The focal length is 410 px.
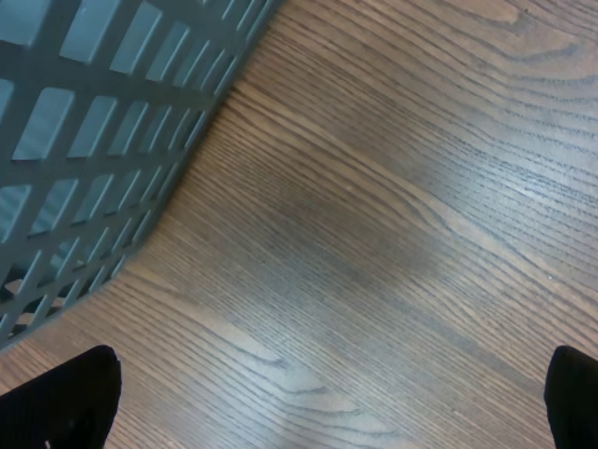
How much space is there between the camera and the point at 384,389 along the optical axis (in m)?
0.294

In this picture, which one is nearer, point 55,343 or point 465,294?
point 465,294

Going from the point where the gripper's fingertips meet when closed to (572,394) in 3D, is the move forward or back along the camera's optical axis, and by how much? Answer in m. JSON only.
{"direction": "back", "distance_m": 0.021}

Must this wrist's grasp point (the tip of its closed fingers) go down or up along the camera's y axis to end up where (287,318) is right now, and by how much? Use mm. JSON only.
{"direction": "down", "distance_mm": 36}

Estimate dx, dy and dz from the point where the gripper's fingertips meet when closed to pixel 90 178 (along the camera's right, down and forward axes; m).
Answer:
(-0.104, -0.055, 0.102)

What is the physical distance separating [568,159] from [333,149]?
15.1 centimetres

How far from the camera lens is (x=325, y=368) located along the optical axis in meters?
0.302

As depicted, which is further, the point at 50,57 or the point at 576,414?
the point at 50,57

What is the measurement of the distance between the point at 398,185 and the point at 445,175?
31 mm

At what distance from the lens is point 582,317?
255mm

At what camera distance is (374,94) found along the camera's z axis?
26.4 centimetres

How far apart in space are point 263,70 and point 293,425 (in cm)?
26.6

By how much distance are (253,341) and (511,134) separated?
0.765 feet

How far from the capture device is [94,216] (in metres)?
0.222

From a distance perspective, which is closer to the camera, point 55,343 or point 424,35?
point 424,35

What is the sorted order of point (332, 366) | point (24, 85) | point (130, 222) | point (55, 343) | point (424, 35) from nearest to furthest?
point (24, 85), point (424, 35), point (130, 222), point (332, 366), point (55, 343)

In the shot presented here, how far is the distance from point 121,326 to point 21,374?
0.117 metres

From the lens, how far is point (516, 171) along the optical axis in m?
0.251

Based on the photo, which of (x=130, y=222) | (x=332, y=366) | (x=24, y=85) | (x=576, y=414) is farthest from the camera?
(x=332, y=366)

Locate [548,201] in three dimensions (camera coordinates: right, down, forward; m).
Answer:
(0.161, -0.015, 0.249)

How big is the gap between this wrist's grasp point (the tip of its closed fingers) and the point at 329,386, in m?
0.227

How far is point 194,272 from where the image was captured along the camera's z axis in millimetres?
314

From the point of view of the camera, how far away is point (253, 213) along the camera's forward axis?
0.970 ft

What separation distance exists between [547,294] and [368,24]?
0.702 ft

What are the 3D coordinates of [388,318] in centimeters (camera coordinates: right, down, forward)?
(6.4, 6.7, 28.5)

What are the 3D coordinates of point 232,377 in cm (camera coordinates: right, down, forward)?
(-5.2, 12.0, 32.2)

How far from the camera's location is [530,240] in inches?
10.04
